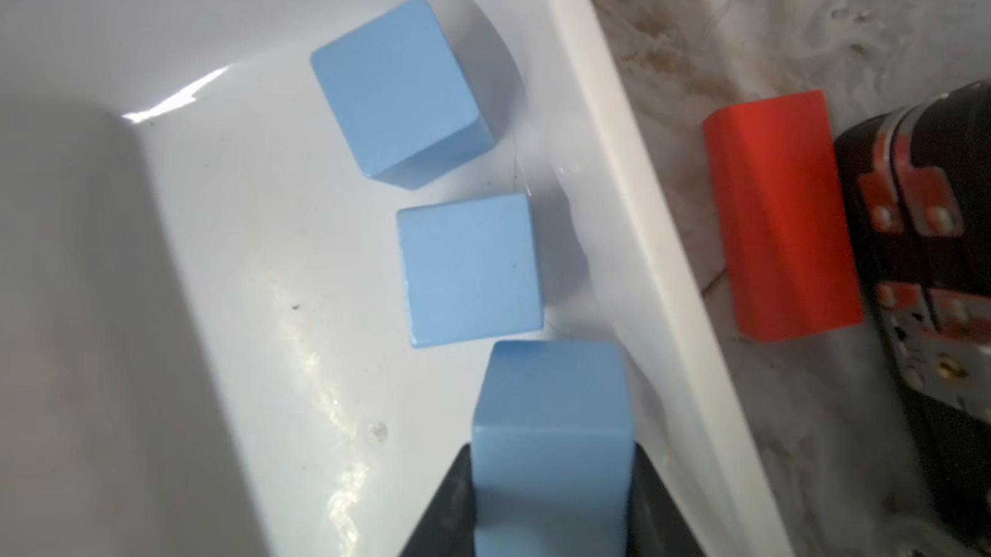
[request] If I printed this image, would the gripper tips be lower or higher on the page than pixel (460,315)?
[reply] lower
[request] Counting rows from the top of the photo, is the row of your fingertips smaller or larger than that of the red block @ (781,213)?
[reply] larger
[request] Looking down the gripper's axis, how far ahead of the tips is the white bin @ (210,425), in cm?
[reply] 2.1 centimetres
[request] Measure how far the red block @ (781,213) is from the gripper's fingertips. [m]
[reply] 0.083 metres
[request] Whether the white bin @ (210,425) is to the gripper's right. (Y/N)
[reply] N
